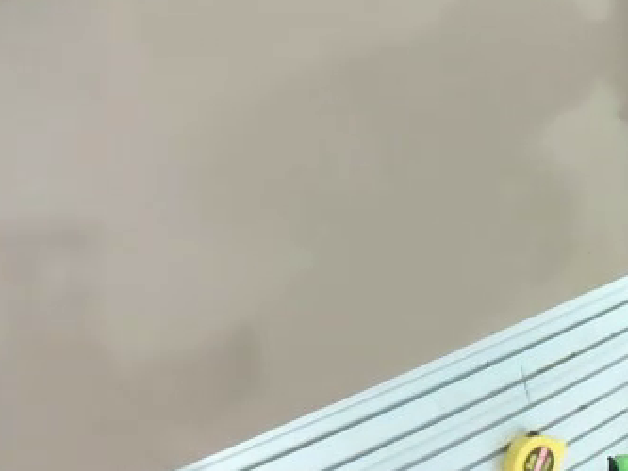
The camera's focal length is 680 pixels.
The camera sees the spot at pixel 446,389 at a depth of 61.5 centimeters.
The camera sees the table located at 280,115 at a depth of 42.2 centimeters.
The camera sees the white slatted panel located at 429,400 at a depth of 60.9 centimeters.
The camera sees the spot at pixel 291,132 at a depth of 42.4 centimeters.
The camera sees the spot at pixel 406,174 at a depth of 45.0 centimeters.
The camera sees the spot at pixel 304,112 at a depth of 42.7 centimeters.
In this image, the depth of the spot at pixel 400,36 is roughly 45.0 centimeters.
